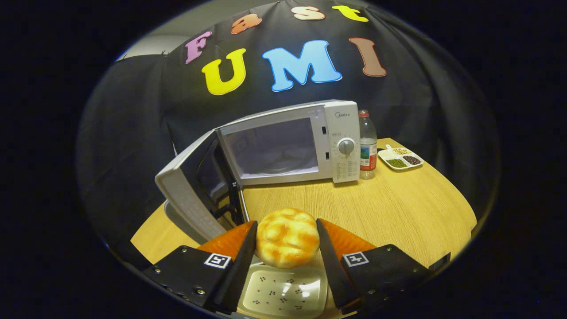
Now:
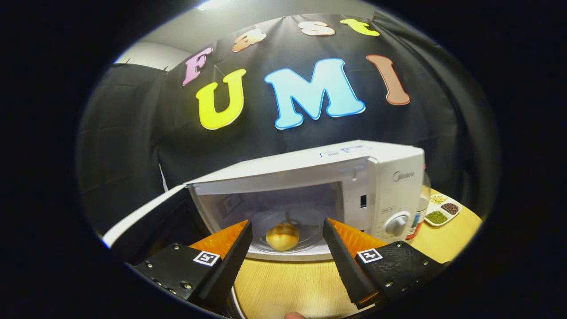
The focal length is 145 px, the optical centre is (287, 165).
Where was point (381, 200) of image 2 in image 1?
[330, 127]
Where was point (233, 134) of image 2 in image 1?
[237, 97]
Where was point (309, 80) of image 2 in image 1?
[298, 57]
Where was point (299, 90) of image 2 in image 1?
[290, 63]
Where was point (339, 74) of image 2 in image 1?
[323, 52]
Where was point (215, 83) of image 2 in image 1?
[219, 60]
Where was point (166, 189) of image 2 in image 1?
[176, 153]
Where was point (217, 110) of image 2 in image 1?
[223, 80]
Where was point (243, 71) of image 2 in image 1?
[244, 49]
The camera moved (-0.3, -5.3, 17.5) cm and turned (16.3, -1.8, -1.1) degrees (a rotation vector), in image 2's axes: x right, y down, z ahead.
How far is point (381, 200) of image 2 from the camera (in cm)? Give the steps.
Match in image 1: (330, 127)
Lens distortion: too large to triangulate
Depth by eye ≈ 14.1 cm
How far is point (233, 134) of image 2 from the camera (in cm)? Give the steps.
Match in image 1: (237, 97)
Lens distortion: too large to triangulate
Depth by eye ≈ 58.7 cm
